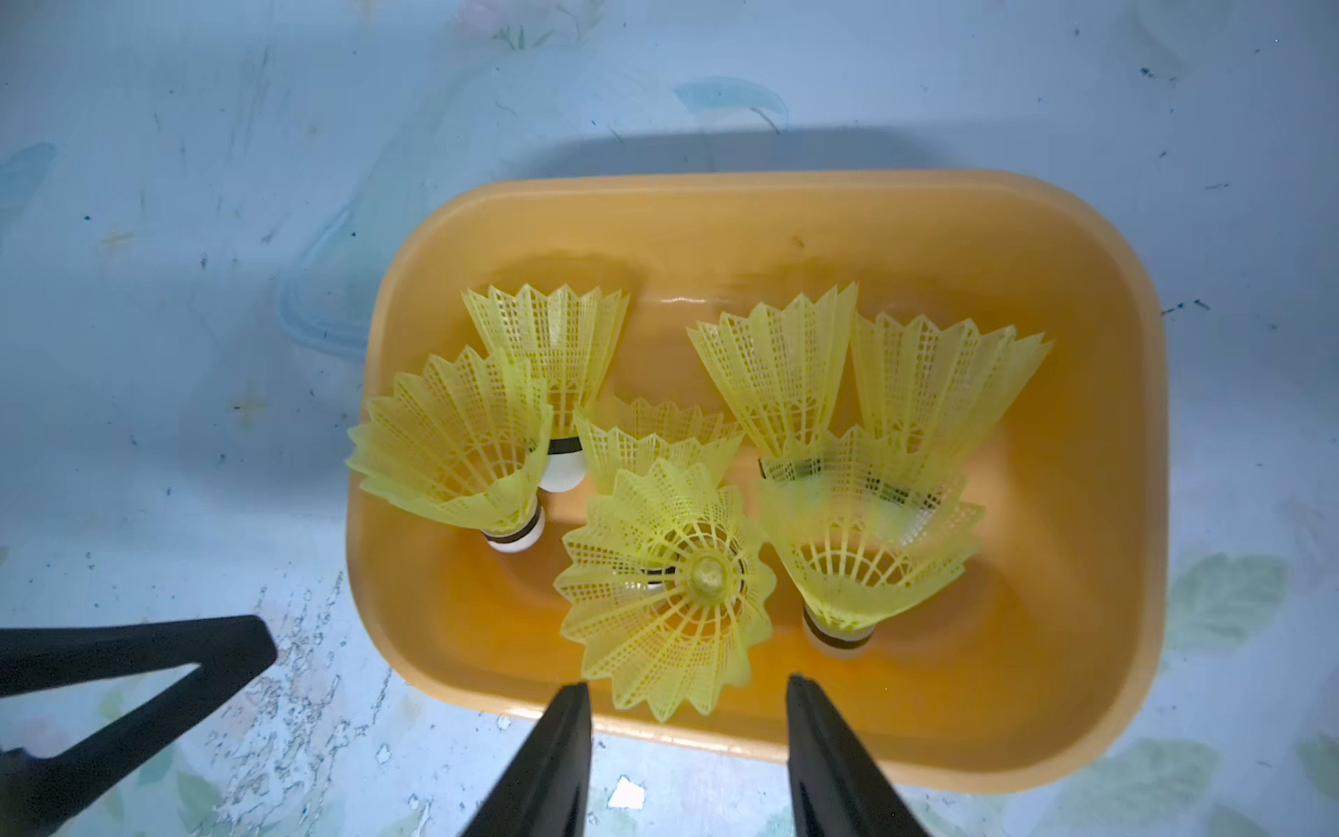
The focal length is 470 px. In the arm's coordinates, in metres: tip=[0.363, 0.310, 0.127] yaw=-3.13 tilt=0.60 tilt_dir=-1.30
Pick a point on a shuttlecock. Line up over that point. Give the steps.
Shuttlecock: at (453, 437)
Spot straight below the gripper: (705, 632)
Offset right in the image ≈ -0.090 m
Offset up in the image ≈ 0.056 m
Image right, in the arm's axes = (cos(yaw), sin(yaw)) = (cos(-3.13), sin(-3.13)) = (-1.000, -0.012)
Image up, in the arm's axes = (-sin(yaw), cos(yaw)) = (0.012, -1.000)
Move = offset right × image right + offset up × image up = -0.090 × (-1.000, -0.012) + 0.056 × (0.012, -1.000) = (0.091, -0.055) m
Goal = tip + move = (0.363, 0.310) + (0.091, -0.055) = (0.454, 0.255) m
Distance to move = √(0.091² + (-0.055)²) = 0.106 m
Lined up already (within 0.02 m)? 0.106 ≥ 0.02, so no
